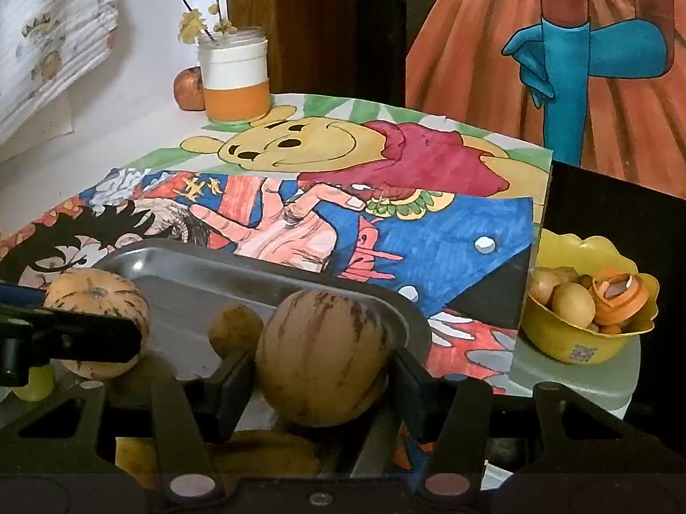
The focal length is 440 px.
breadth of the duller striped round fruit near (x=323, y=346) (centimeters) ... 3.9
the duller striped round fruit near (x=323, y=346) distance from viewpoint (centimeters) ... 12.3
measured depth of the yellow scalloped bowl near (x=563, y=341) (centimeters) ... 45.2
